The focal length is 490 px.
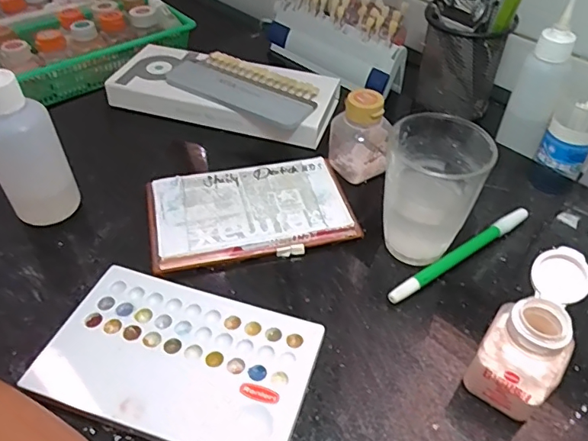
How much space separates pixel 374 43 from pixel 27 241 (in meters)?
0.368

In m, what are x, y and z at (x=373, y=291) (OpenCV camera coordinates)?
(0.055, 0.050, 0.341)

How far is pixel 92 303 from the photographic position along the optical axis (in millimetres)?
317

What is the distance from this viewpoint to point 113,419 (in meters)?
0.267

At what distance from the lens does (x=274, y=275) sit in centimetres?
34.8

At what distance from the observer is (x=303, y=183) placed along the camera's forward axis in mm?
401

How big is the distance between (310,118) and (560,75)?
0.218 metres

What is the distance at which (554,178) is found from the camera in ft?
1.503

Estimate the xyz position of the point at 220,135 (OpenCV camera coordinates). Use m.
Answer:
(-0.071, -0.082, 0.474)

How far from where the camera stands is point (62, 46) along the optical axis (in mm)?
619

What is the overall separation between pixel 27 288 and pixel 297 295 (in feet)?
0.606

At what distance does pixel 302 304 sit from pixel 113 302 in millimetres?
123

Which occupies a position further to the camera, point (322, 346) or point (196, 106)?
point (196, 106)

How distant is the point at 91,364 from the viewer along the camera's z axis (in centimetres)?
29.0

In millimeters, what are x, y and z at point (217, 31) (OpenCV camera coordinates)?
(-128, -317, 829)

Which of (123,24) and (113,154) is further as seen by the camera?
(123,24)

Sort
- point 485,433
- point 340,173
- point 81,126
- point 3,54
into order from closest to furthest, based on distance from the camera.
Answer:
point 485,433, point 81,126, point 340,173, point 3,54

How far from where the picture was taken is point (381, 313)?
0.329 meters

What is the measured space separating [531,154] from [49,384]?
1.424 ft

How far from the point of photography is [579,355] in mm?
307

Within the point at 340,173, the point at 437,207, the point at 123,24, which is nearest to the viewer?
the point at 437,207

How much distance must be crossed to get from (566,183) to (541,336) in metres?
0.265

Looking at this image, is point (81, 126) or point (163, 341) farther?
point (81, 126)
